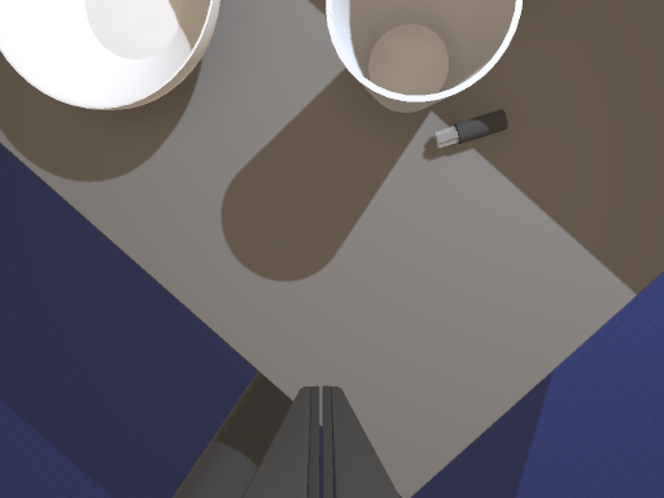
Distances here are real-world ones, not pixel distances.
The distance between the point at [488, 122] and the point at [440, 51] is 6.2 cm.
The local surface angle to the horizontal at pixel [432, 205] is 0°.
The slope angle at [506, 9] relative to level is 83°.
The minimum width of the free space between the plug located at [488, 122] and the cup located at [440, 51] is 1.8 cm.
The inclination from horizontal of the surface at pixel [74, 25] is 24°.
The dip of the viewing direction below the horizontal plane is 79°.
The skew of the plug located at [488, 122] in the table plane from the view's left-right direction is 17°.
